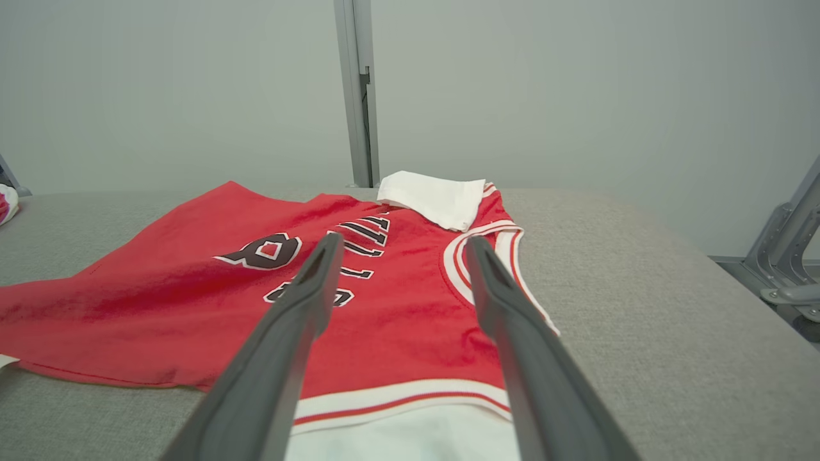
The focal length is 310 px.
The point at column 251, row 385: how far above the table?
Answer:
13.1cm
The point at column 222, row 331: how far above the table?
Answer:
1.6cm
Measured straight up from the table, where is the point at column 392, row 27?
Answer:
19.3cm
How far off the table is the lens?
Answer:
18.7cm
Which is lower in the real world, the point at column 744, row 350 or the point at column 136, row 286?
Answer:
the point at column 744, row 350
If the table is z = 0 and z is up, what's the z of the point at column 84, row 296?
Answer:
3.1cm
